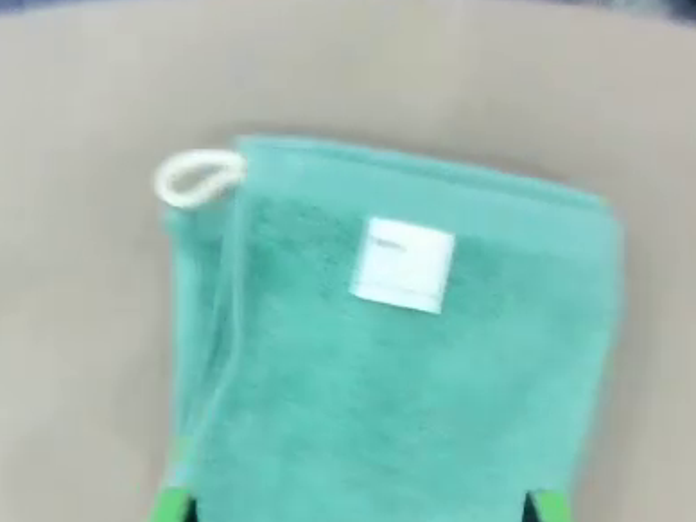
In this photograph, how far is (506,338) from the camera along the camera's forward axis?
0.239 metres

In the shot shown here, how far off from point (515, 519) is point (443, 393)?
0.203 feet

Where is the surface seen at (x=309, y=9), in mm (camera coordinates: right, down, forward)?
(-16, -108, 264)

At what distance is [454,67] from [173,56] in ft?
0.398

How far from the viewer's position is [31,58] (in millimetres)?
279

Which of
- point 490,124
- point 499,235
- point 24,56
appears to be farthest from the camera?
point 24,56

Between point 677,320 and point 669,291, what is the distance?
0.042ft

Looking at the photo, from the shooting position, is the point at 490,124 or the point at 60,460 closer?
the point at 490,124

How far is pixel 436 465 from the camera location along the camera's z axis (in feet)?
0.801

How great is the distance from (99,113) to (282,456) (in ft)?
0.564

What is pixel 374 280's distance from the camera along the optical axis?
0.244 metres

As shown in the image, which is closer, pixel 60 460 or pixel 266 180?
pixel 266 180

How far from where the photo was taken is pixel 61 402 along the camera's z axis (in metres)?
0.286

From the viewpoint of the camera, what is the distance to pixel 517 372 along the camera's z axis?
24.0cm

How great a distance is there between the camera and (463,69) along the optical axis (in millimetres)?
259

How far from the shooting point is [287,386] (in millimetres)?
249

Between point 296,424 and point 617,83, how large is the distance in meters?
0.194

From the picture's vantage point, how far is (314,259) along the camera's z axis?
0.247 meters

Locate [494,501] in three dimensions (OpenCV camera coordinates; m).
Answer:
(0.059, 0.095, 0.243)

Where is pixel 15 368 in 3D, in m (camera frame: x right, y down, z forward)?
(-0.164, 0.050, 0.288)

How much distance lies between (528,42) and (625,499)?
203 mm

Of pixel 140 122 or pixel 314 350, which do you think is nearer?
pixel 314 350

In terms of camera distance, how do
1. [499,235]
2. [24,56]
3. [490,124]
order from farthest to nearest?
[24,56], [490,124], [499,235]
